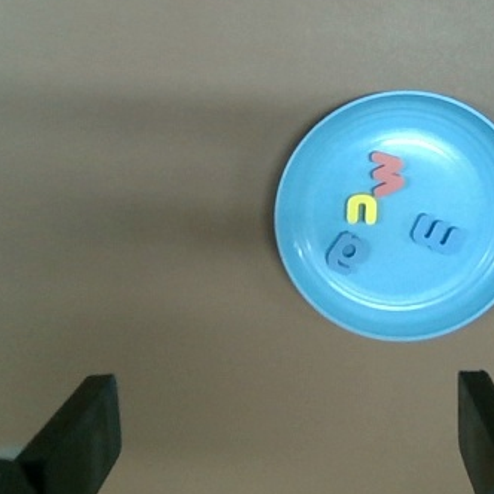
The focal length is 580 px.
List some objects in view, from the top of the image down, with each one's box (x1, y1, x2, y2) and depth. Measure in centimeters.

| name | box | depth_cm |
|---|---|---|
| red letter | [369, 152, 405, 198] | 45.1 |
| yellow letter n | [345, 193, 378, 225] | 45.6 |
| blue letter | [411, 214, 466, 254] | 46.1 |
| blue letter | [327, 232, 370, 274] | 46.5 |

